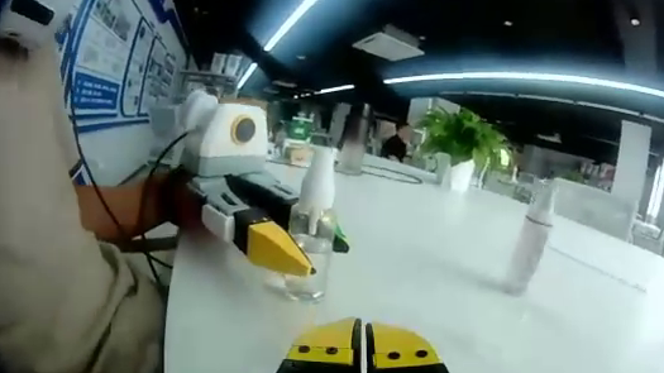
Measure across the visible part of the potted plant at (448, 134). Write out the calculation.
Actual size ~ 28.7 cm
Edge pixels: (427, 113), (481, 167)
Size in pixels = sqrt((481 - 427)**2 + (167 - 113)**2) = 76 px
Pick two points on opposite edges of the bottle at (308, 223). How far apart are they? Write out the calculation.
Actual size ~ 3.1 cm
Edge pixels: (290, 222), (335, 225)
Size in pixels = sqrt((335 - 290)**2 + (225 - 222)**2) = 45 px
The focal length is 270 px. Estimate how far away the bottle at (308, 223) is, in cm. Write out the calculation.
Distance from the camera = focal length * actual size / size in pixels = 270 * 3.1 / 45 = 18.6 cm
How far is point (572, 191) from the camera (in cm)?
98.4
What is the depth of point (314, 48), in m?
4.51
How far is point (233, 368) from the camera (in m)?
0.10
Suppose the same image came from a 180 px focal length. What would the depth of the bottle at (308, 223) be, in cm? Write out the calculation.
Distance from the camera = focal length * actual size / size in pixels = 180 * 3.1 / 45 = 12.4 cm
